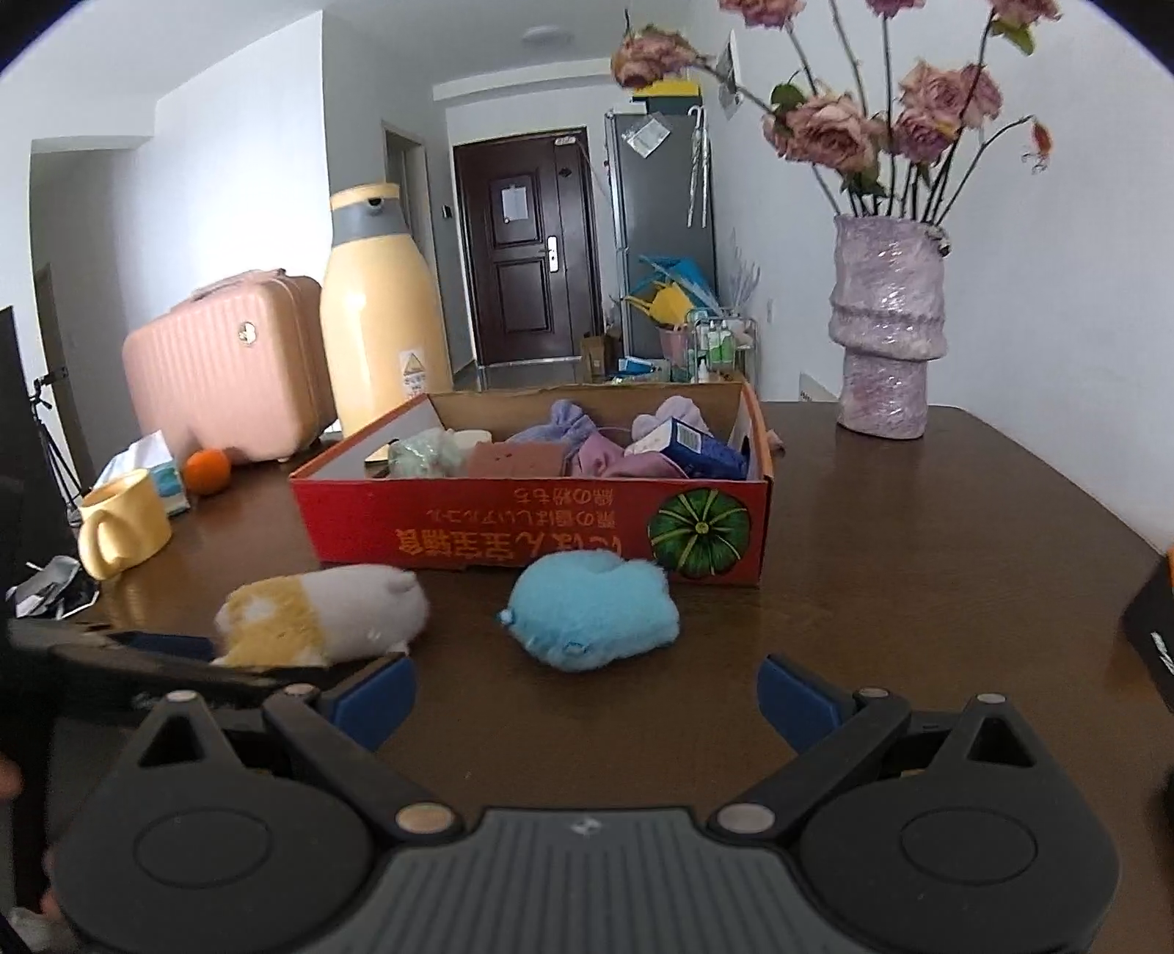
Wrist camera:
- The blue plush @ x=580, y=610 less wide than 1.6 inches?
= No.
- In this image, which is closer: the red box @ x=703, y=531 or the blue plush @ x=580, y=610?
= blue plush
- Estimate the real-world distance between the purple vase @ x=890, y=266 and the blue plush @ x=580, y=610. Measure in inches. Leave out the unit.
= 18.3
